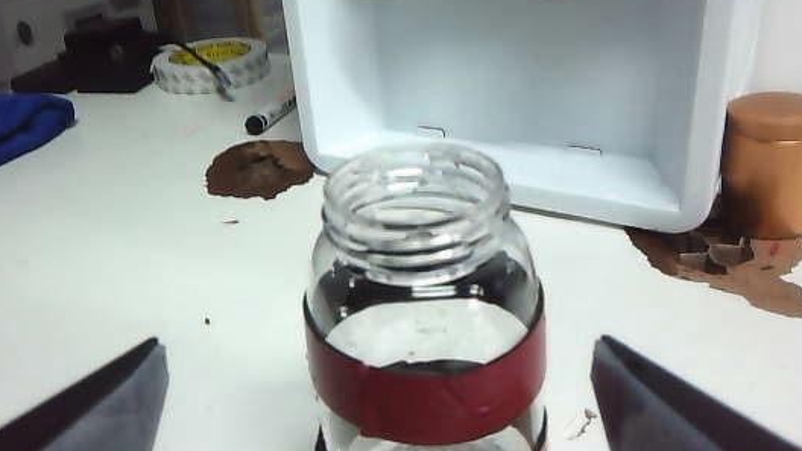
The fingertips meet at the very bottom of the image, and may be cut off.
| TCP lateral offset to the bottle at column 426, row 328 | Right: 2.2 centimeters. |
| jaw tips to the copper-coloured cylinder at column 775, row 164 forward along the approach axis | 24.1 centimeters. |
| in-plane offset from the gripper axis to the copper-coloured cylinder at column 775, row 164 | Right: 20.9 centimeters, down: 9.7 centimeters. |
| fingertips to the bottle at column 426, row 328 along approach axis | 5.3 centimeters. |
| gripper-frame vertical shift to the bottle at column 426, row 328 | Down: 3.0 centimeters. |
